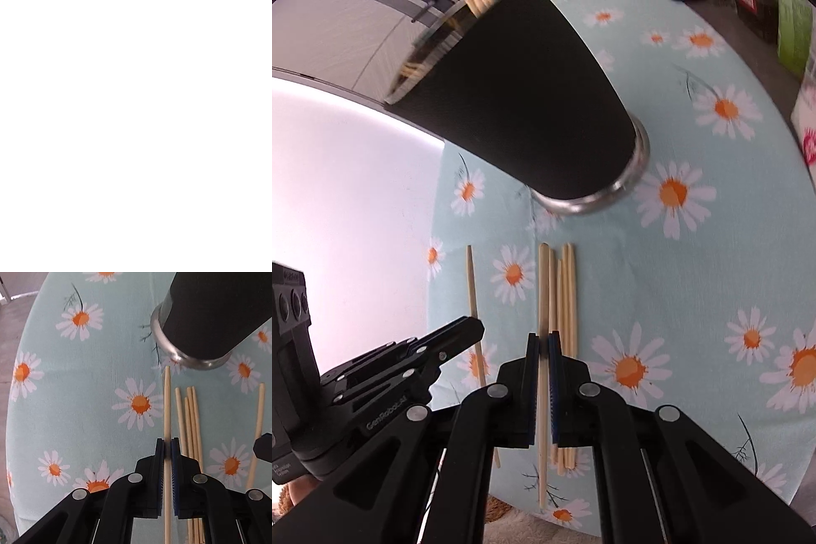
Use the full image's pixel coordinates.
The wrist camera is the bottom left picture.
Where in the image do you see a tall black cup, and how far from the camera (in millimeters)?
(228, 292), 96 millimeters

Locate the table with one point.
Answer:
(66, 385)

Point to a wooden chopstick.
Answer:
(166, 405)

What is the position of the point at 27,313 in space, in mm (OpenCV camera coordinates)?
(-163, -128, 196)

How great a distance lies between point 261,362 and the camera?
221 mm

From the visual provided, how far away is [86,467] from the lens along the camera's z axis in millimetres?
172

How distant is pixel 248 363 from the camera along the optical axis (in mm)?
217

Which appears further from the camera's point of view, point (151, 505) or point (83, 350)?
point (83, 350)

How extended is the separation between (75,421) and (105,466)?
0.181 feet

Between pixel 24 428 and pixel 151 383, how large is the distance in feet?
0.504

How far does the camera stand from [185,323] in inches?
6.08

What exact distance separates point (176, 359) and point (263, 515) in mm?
185

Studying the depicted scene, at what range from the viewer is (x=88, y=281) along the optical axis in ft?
0.700

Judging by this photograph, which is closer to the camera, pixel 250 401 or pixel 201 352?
pixel 201 352

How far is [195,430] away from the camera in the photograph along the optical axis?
0.189 metres

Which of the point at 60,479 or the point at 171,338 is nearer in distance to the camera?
the point at 60,479

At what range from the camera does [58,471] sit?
0.168m

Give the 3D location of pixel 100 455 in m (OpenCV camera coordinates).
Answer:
(-0.038, 0.048, 0.176)

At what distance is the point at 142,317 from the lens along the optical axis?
210mm

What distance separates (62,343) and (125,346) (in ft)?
0.258
